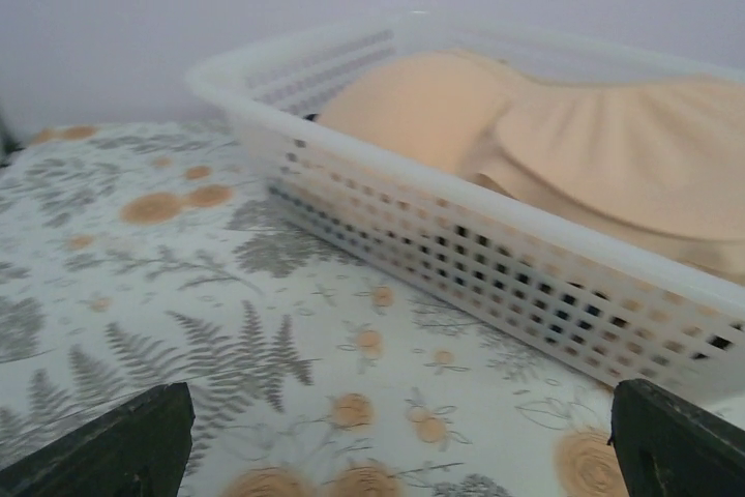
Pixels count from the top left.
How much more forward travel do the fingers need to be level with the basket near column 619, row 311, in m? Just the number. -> 0.080
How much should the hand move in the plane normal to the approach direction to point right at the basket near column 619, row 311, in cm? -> right 8.8, down 2.7
